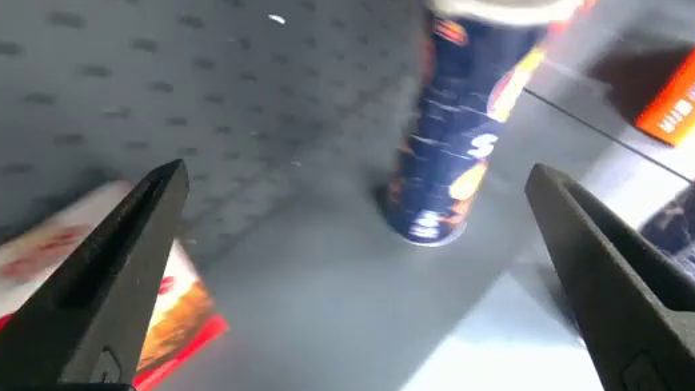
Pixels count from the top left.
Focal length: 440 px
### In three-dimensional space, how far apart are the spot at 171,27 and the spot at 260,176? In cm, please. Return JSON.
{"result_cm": 14.3}

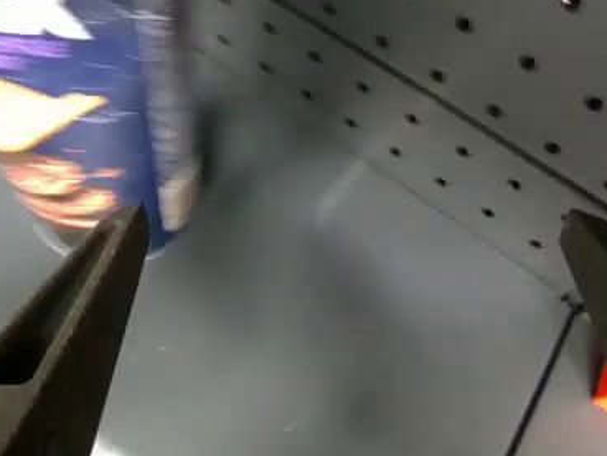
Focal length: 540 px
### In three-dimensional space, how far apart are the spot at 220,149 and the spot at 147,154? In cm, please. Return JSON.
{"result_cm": 10.0}

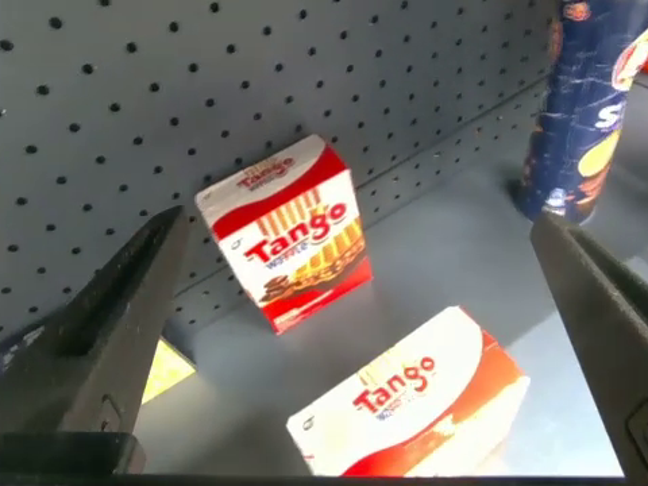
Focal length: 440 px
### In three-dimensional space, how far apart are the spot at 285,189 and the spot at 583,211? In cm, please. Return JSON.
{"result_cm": 25.4}

